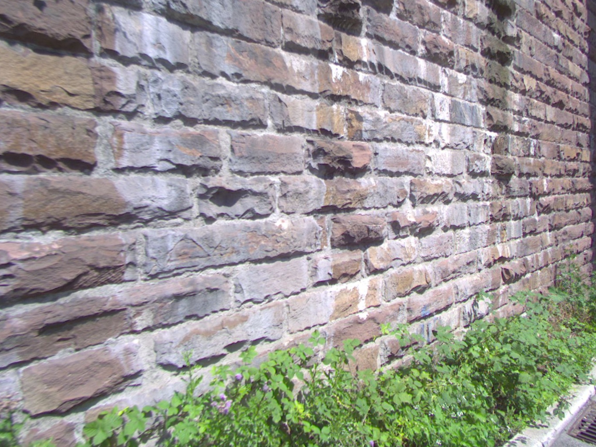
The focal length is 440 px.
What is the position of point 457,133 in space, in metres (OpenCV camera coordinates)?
(1.27, -0.69, 3.49)

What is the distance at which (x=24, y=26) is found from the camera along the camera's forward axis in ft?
4.62

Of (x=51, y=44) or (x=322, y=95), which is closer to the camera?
(x=51, y=44)

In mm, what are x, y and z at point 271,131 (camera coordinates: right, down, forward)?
(-129, -437, 2152)

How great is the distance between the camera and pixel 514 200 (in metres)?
4.35

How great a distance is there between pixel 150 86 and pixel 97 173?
0.37m

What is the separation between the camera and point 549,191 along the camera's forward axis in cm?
504

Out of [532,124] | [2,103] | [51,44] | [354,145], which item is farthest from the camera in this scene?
[532,124]

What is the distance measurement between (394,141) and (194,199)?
1.52 metres

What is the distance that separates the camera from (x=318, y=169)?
95.4 inches

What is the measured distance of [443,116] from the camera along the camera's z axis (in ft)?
11.0

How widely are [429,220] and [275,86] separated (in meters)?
1.64

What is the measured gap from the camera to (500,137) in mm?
4016

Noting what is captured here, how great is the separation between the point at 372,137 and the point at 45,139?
1.85 meters

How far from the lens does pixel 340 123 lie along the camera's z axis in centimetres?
251

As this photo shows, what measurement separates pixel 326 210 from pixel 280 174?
0.41 metres

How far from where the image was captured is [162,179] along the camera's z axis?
1.69 meters

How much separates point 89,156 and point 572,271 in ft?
20.3

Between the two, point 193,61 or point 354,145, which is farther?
point 354,145

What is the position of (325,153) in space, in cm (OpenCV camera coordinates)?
(15, -37, 240)

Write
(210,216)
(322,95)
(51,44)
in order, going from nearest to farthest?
1. (51,44)
2. (210,216)
3. (322,95)

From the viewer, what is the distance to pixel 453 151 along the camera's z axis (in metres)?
3.46

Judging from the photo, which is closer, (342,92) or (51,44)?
(51,44)
